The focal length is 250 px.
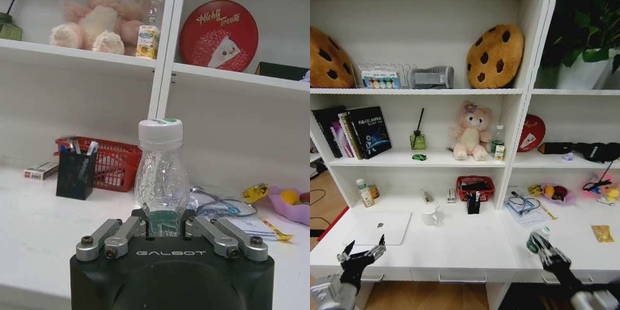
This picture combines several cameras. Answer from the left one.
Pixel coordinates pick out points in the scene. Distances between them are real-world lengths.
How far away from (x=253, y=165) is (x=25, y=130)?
0.769 metres

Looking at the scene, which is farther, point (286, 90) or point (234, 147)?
point (234, 147)

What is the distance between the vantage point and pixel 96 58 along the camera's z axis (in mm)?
574

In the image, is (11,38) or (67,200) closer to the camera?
(67,200)

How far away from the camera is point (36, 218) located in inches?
18.46

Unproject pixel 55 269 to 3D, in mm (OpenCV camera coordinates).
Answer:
(-137, 157, 340)

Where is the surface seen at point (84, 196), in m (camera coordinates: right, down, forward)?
(-0.165, 0.098, 0.591)

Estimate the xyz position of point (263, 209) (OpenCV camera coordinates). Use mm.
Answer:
(321, 160, 750)

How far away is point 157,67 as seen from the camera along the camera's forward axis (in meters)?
0.570

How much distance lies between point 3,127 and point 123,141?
16.60 inches

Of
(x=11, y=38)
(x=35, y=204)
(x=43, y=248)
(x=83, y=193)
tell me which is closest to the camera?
(x=43, y=248)

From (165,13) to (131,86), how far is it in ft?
0.952

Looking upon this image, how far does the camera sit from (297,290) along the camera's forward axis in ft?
1.253

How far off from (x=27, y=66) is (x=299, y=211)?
91.9 centimetres

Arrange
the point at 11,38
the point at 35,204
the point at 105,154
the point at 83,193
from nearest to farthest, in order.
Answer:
the point at 35,204, the point at 83,193, the point at 105,154, the point at 11,38

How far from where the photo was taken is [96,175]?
0.684m

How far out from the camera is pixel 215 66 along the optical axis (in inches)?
28.07

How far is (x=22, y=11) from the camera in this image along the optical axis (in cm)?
79.9

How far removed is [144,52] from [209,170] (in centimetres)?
43.1

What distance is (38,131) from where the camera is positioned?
0.850 metres

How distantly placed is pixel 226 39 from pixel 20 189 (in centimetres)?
66.9

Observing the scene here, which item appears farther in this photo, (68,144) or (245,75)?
(68,144)

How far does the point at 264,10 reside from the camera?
75.1 cm
